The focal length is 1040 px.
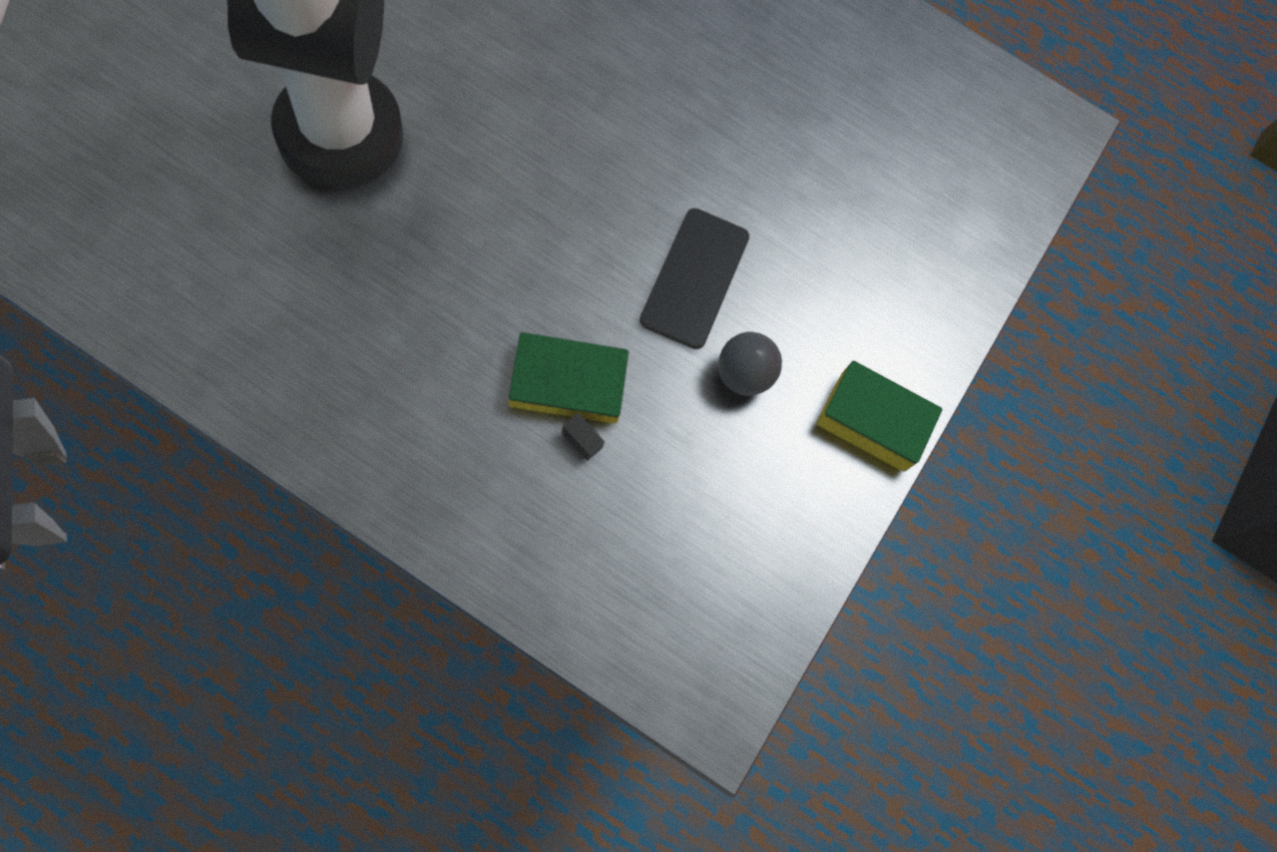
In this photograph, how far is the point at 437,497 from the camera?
3.384 ft

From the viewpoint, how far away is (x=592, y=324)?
1.107m

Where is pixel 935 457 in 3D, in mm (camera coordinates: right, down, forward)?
(570, 60, 2007)

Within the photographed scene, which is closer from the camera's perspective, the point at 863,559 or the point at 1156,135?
the point at 863,559

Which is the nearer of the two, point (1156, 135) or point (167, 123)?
point (167, 123)

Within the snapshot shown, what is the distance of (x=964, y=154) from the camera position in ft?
4.041

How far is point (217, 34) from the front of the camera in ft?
3.798

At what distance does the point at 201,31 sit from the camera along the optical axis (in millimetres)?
1156

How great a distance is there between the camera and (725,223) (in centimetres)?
115.5

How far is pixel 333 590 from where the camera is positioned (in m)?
1.794

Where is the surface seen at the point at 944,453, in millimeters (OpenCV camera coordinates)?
(589, 53, 2012)

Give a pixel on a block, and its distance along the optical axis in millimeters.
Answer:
[583,436], 1043 millimeters

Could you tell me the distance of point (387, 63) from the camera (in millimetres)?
1173

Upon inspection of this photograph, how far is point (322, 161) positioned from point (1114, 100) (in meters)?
1.909

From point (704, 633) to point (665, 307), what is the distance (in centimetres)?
34.4

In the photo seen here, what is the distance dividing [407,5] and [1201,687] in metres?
1.785

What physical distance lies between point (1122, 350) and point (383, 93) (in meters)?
1.628

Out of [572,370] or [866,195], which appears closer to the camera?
[572,370]
